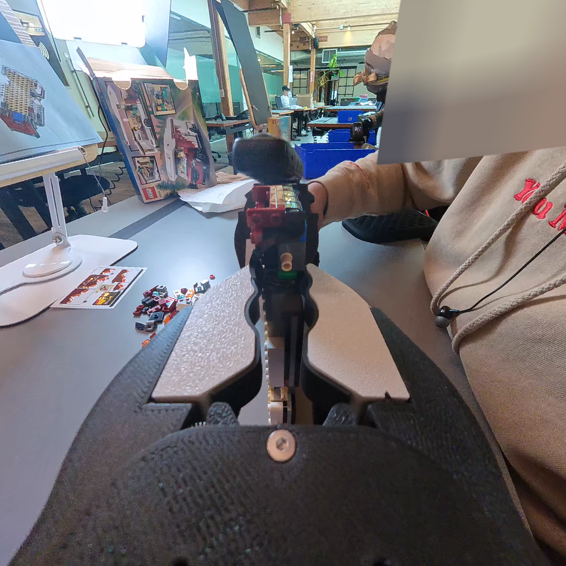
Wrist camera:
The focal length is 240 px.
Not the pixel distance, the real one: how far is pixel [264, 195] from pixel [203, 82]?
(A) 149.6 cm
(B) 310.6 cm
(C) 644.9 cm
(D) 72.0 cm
C
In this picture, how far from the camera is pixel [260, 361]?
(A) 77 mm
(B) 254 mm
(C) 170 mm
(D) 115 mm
A
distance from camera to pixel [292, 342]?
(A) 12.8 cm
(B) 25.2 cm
A
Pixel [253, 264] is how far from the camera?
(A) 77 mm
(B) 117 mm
B
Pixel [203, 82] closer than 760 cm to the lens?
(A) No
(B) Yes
B
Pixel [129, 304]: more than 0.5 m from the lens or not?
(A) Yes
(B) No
B
